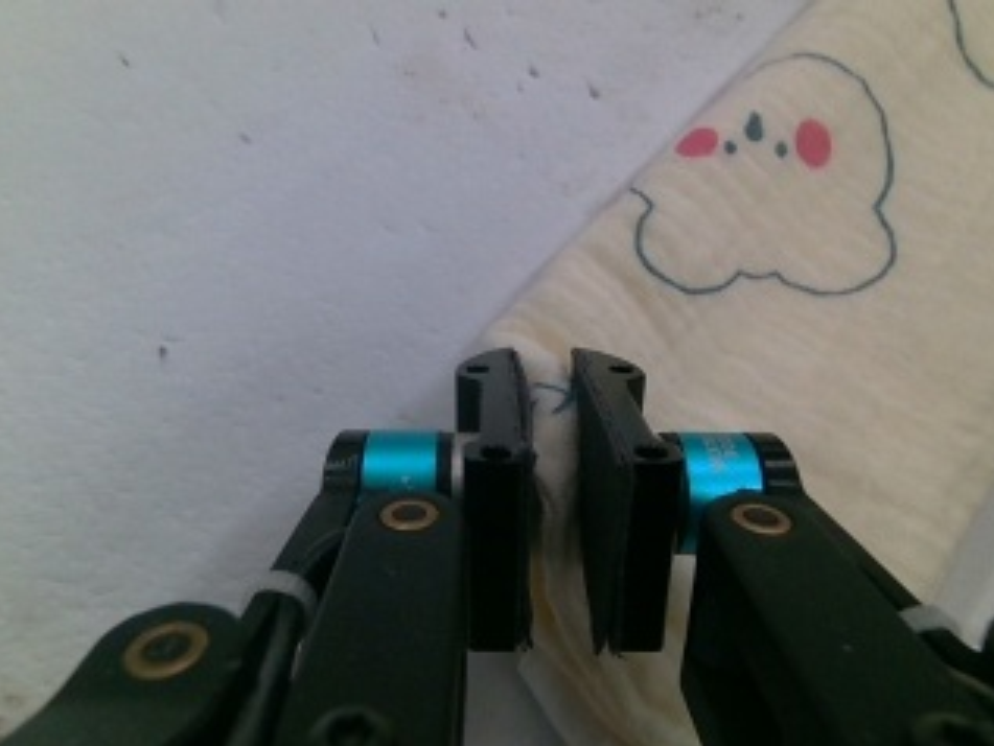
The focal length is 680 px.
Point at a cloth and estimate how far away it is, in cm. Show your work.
Position in the image: (835, 271)
Edge pixels: (643, 173), (977, 500)
Size in the image = sqrt((977 - 643)**2 + (500 - 173)**2) = 467 px
Actual size ~ 8.6 cm
Distance = focal length * actual size / size in the image = 680 * 8.6 / 467 = 12.5 cm
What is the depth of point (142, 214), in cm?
12.8
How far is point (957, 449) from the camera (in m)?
0.115
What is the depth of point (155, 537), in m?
0.107
